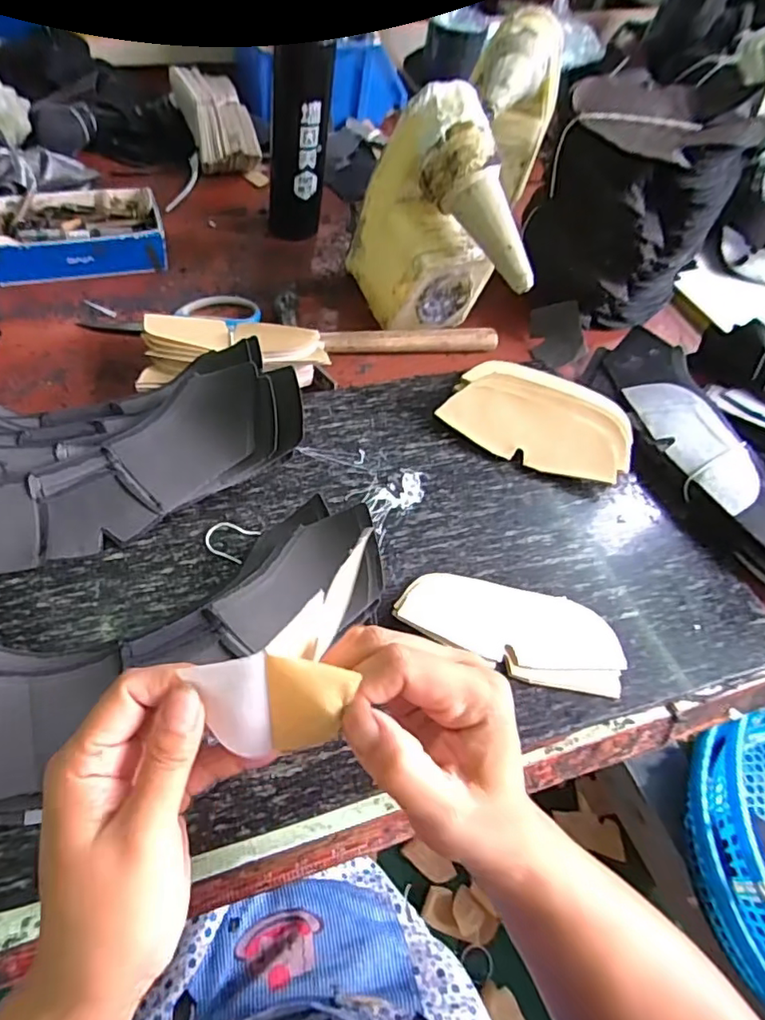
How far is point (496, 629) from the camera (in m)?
0.431
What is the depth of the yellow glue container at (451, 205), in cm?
57.2
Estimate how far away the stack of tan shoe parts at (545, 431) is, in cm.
55.5
